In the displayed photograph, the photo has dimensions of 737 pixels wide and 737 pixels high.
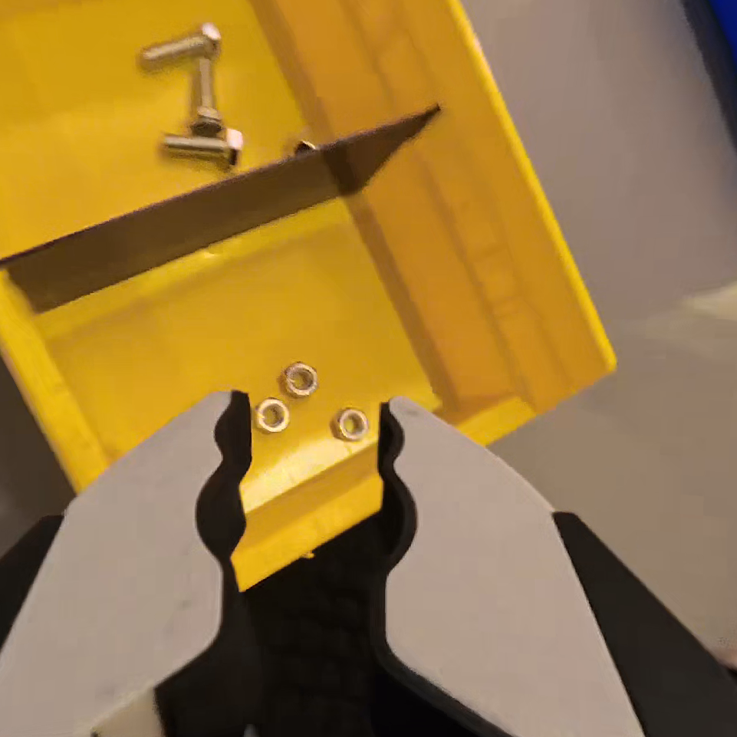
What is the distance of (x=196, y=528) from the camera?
3.40 inches

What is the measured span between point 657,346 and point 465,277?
0.180 meters

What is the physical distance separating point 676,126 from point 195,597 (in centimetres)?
49.1

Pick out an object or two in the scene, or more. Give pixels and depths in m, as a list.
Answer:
- dark divider (218, 209): 0.272 m

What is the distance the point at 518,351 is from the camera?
0.310 meters

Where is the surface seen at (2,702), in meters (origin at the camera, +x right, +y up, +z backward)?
(-0.040, -0.036, -0.060)

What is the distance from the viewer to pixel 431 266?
0.336 m

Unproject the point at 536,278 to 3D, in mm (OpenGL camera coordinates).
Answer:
(73, 36, -287)

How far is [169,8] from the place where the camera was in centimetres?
33.3

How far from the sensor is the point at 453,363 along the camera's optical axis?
1.150 feet

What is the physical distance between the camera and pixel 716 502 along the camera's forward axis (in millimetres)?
423

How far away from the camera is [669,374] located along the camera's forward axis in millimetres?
426

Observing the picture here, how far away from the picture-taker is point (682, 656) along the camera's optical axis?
72 millimetres
